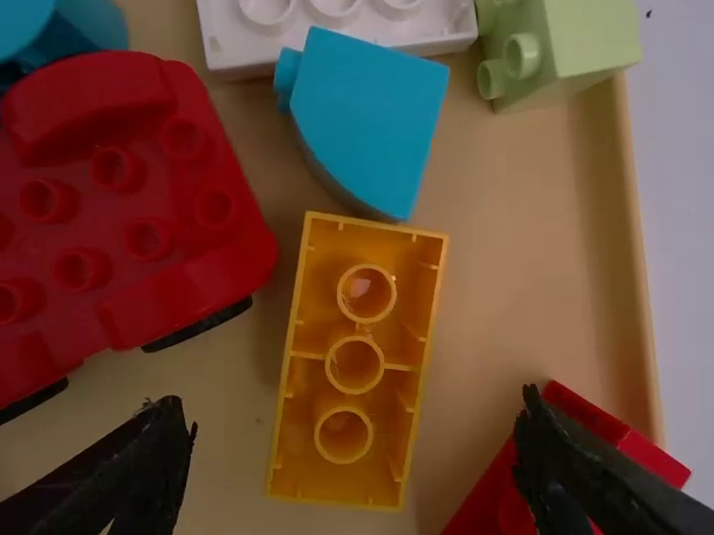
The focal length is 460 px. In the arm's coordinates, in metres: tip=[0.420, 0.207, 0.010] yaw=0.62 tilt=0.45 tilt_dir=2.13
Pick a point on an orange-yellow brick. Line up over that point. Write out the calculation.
Orange-yellow brick: pixel (355, 364)
Going straight down, the gripper lands at: (348, 408)
Error right in the picture ≈ 0.002 m
Error up in the picture ≈ 0.008 m
Picture right, in the arm's axes = (cos(yaw), sin(yaw)) = (cos(0.62), sin(0.62)) = (0.814, 0.581)
Picture up, in the arm's axes = (-sin(yaw), cos(yaw)) = (-0.581, 0.814)
Move = error right * picture right + error up * picture up = 0.002 * (0.814, 0.581) + 0.008 * (-0.581, 0.814) = (-0.003, 0.008) m
New position = tip + move = (0.420, 0.207) + (-0.003, 0.008) = (0.417, 0.215) m
Distance to move = sqrt((-0.003)^2 + 0.008^2) = 0.009 m
Lined up to begin with (within 0.02 m)? 0.009 < 0.02, so yes
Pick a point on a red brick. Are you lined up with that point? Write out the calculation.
Red brick: pixel (490, 488)
Going straight down, the gripper lands at: (348, 408)
Error right in the picture ≈ 0.040 m
Error up in the picture ≈ -0.031 m
Picture right, in the arm's axes = (cos(yaw), sin(yaw)) = (cos(0.62), sin(0.62)) = (0.814, 0.581)
Picture up, in the arm's axes = (-sin(yaw), cos(yaw)) = (-0.581, 0.814)
Move = error right * picture right + error up * picture up = 0.040 * (0.814, 0.581) + (-0.031) * (-0.581, 0.814) = (0.051, -0.002) m
New position = tip + move = (0.420, 0.207) + (0.051, -0.002) = (0.471, 0.205) m
Distance to move = sqrt(0.051^2 + (-0.002)^2) = 0.051 m
Lined up (within 0.02 m)? 0.051 >= 0.02, so no
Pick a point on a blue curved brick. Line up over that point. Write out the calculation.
Blue curved brick: pixel (372, 116)
Going straight down, the gripper lands at: (348, 408)
Error right in the picture ≈ 0.005 m
Error up in the picture ≈ 0.063 m
Picture right, in the arm's axes = (cos(yaw), sin(yaw)) = (cos(0.62), sin(0.62)) = (0.814, 0.581)
Picture up, in the arm's axes = (-sin(yaw), cos(yaw)) = (-0.581, 0.814)
Move = error right * picture right + error up * picture up = 0.005 * (0.814, 0.581) + 0.063 * (-0.581, 0.814) = (-0.033, 0.054) m
New position = tip + move = (0.420, 0.207) + (-0.033, 0.054) = (0.387, 0.261) m
Distance to move = sqrt((-0.033)^2 + 0.054^2) = 0.063 m
Lined up to begin with (within 0.02 m)? 0.063 >= 0.02, so no
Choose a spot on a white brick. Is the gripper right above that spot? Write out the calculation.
White brick: pixel (337, 5)
Going straight down, the gripper lands at: (348, 408)
Error right in the picture ≈ -0.002 m
Error up in the picture ≈ 0.096 m
Picture right, in the arm's axes = (cos(yaw), sin(yaw)) = (cos(0.62), sin(0.62)) = (0.814, 0.581)
Picture up, in the arm's axes = (-sin(yaw), cos(yaw)) = (-0.581, 0.814)
Move = error right * picture right + error up * picture up = -0.002 * (0.814, 0.581) + 0.096 * (-0.581, 0.814) = (-0.057, 0.077) m
New position = tip + move = (0.420, 0.207) + (-0.057, 0.077) = (0.363, 0.284) m
Distance to move = sqrt((-0.057)^2 + 0.077^2) = 0.096 m
Lined up (within 0.02 m)? 0.096 >= 0.02, so no
